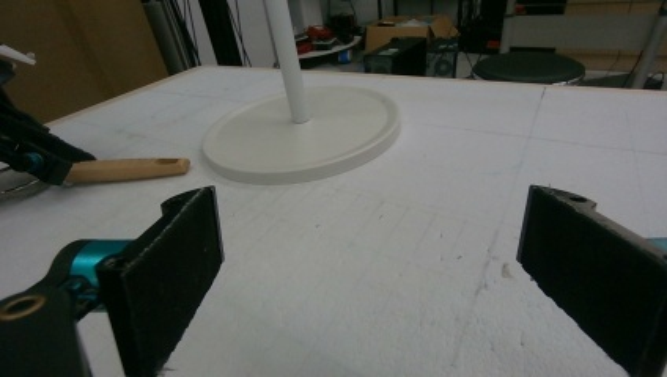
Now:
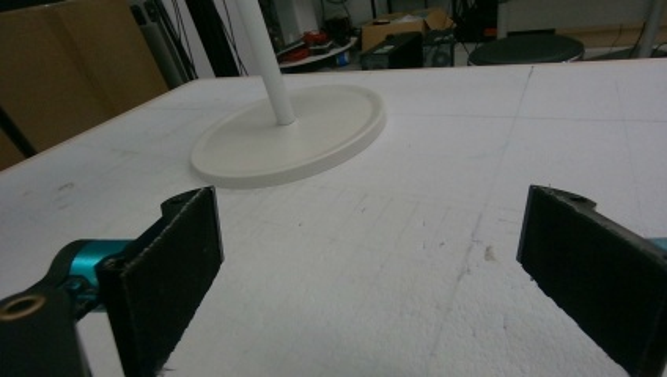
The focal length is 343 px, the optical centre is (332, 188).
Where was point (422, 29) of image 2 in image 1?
[427, 35]
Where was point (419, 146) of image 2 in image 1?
[434, 157]
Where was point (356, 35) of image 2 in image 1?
[360, 34]
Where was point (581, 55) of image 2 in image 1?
[581, 77]
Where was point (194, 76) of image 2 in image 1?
[197, 62]
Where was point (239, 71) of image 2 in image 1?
[243, 63]
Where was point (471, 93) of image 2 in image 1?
[484, 108]
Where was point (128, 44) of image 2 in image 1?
[129, 21]
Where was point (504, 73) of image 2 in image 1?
[517, 91]
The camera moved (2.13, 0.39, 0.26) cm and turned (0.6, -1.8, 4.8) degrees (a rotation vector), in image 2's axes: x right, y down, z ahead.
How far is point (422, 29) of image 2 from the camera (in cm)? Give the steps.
Match in image 1: (427, 35)
Lens distortion: small
Without the rotation = (427, 35) rotated by (-0.6, 1.8, -4.8) degrees = (425, 30)
Disparity in x = 425 - 422 = 3 px, too small to triangulate
Depth by eye ~ 252.5 cm
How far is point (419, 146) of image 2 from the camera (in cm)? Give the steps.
Match in image 1: (434, 157)
Lens distortion: small
Without the rotation = (434, 157) rotated by (-0.6, 1.8, -4.8) degrees = (443, 151)
Disparity in x = 443 - 419 = 24 px
Pixels from centre = 443 - 332 = 111 px
Depth = (focal length * move right - pixels from centre * move ahead) / disparity = (343 * 2.13 - 111 * 0.26) / 24 = (730.59 - 28.86) / 24 = 701.73 / 24 = 29.2 cm
